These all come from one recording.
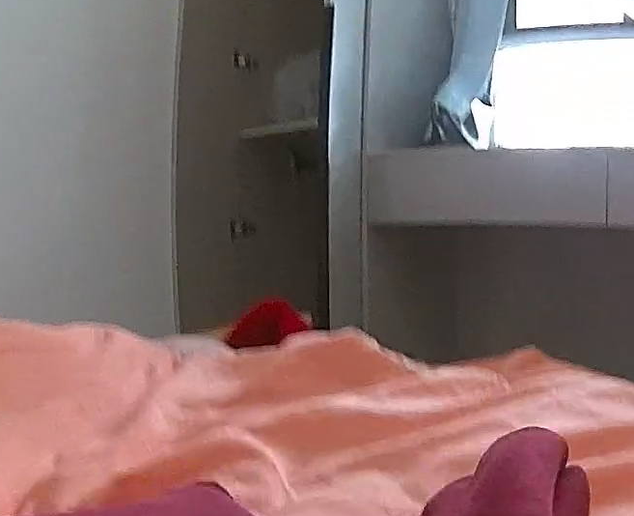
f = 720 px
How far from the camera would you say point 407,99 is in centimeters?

223 centimeters

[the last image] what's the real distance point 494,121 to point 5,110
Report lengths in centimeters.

164 centimeters

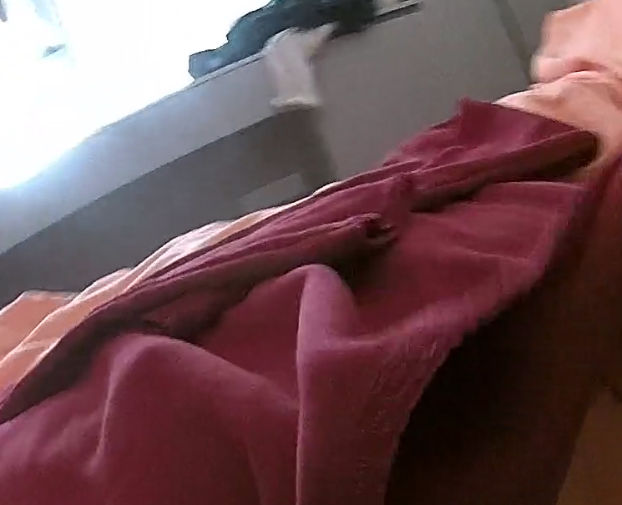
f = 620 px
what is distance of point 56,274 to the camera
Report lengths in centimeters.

242 centimeters

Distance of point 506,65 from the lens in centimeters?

205 centimeters

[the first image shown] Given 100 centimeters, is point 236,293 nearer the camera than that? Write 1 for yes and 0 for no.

0

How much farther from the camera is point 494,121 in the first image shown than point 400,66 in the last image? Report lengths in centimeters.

53 centimeters

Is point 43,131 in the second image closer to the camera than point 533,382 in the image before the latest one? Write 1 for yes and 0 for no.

0

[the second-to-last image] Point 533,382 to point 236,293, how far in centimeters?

181 centimeters

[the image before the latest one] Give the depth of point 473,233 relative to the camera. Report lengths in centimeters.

244 centimeters

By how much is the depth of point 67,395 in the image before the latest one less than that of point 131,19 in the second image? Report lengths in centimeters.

181 centimeters

